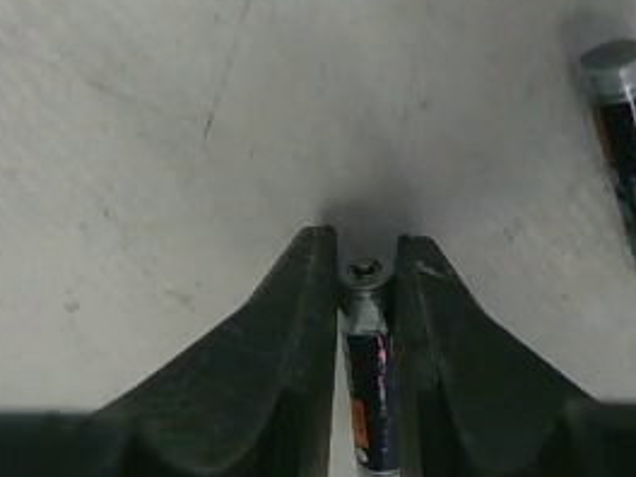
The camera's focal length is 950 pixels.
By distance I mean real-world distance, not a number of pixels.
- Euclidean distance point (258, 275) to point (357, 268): 1.9 cm
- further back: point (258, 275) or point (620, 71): point (258, 275)
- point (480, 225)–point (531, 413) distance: 7.1 cm
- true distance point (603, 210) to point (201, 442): 9.0 cm
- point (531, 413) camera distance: 8.0 cm
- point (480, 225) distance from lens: 14.8 cm
